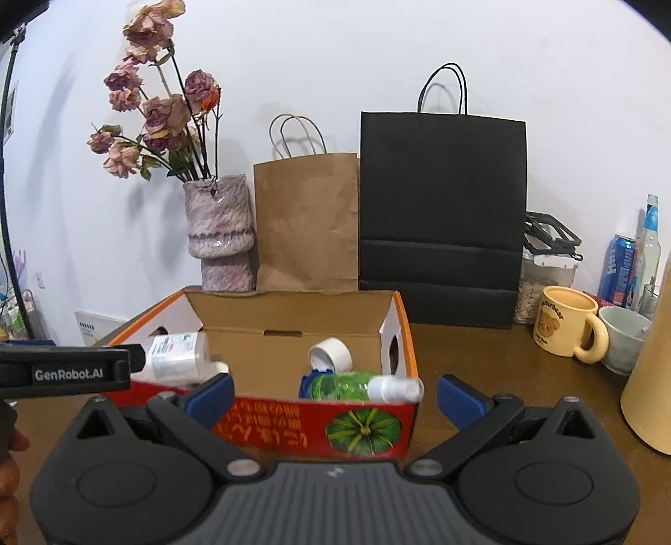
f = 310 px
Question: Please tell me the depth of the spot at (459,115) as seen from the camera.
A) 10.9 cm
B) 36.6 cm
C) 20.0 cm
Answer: B)

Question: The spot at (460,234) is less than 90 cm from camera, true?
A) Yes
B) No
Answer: A)

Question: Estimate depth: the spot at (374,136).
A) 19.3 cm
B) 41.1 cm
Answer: B)

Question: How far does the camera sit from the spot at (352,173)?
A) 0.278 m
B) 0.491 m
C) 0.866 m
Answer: B)

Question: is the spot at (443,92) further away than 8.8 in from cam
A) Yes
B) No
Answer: A)

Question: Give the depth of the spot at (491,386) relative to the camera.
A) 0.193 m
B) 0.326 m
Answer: B)

